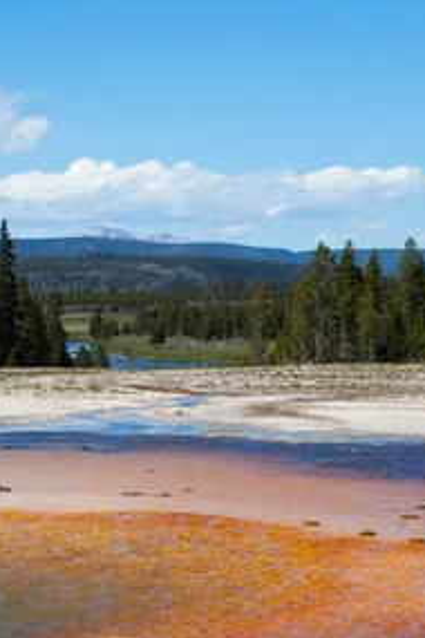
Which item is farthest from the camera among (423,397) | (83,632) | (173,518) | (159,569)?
(423,397)

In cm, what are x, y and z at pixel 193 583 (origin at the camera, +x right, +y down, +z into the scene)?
(-30, 416, 1949)

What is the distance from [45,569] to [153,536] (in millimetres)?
3571

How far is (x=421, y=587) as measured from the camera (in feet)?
62.2

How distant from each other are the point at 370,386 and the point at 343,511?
1601 inches

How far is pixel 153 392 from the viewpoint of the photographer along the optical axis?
62771 millimetres

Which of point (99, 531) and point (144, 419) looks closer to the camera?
point (99, 531)

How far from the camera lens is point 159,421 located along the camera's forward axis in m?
46.8

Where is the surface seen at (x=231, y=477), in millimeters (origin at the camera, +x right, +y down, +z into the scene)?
(481, 4024, 31398)

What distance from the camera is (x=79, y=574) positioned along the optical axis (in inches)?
789

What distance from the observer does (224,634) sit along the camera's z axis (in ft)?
54.0

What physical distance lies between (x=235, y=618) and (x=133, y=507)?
9513 mm

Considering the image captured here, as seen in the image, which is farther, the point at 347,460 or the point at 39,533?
the point at 347,460

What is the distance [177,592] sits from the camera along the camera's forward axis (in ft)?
62.1

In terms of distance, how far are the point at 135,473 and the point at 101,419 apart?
1624 cm

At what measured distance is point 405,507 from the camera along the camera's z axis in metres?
26.8

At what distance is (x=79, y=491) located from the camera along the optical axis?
28872 millimetres

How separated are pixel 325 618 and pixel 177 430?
26212 millimetres

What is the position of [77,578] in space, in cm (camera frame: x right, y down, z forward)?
(-215, 413, 1969)

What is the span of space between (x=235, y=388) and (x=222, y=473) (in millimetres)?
33503

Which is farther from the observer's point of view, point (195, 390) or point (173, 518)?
point (195, 390)

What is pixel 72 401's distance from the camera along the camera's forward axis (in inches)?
2229

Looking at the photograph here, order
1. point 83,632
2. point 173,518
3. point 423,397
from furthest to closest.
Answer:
point 423,397, point 173,518, point 83,632
